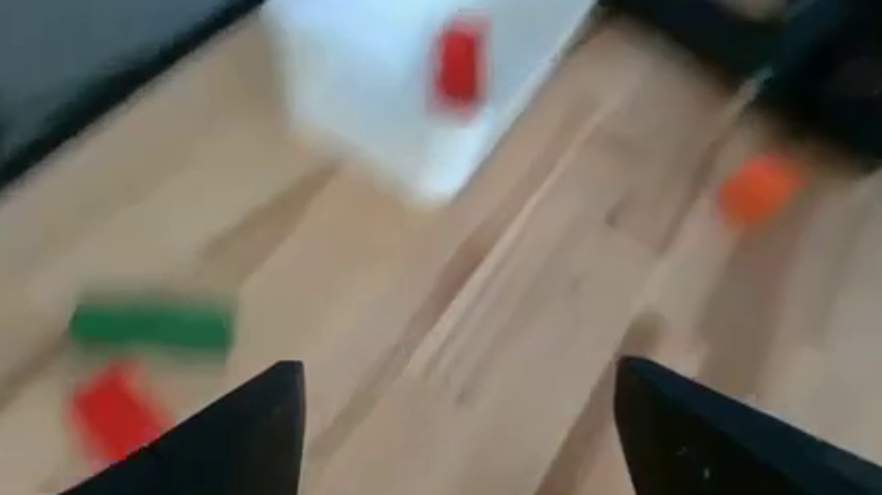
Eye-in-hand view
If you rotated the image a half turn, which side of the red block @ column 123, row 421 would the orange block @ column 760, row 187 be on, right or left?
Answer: left
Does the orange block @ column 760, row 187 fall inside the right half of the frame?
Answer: yes
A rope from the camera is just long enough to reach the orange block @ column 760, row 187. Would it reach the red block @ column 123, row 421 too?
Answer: yes
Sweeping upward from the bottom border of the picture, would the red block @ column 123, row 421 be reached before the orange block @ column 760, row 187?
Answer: yes
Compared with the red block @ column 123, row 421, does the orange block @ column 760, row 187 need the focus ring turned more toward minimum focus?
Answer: no
